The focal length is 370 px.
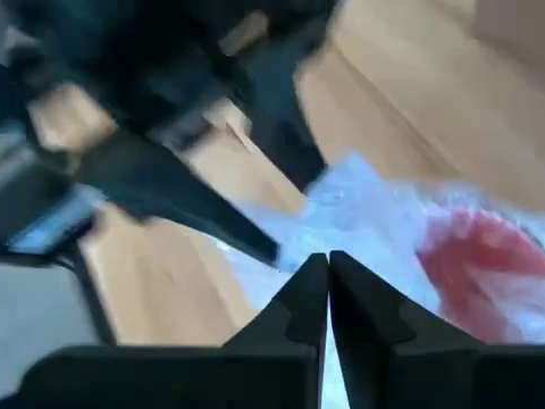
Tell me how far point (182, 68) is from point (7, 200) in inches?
3.26

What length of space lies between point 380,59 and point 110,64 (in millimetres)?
247

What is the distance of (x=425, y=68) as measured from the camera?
299 millimetres

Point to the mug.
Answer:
(485, 267)

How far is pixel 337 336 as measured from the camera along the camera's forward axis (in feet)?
0.296

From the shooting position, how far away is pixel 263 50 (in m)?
0.146

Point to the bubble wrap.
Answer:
(316, 241)

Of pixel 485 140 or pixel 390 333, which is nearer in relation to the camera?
pixel 390 333

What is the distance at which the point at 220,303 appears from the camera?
28.8 centimetres

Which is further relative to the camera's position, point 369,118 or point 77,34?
point 369,118

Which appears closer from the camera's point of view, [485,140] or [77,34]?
[77,34]

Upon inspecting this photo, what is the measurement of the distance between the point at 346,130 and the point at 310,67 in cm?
7.7

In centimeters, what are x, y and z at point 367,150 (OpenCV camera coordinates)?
(7.7, -4.3, 29.1)

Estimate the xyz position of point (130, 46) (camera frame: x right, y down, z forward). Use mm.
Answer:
(-53, -59, 140)

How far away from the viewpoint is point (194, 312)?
293mm

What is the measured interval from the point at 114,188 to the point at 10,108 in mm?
402

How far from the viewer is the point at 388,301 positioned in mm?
70

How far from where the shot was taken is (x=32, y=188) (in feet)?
0.487

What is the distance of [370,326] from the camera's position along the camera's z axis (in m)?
0.065
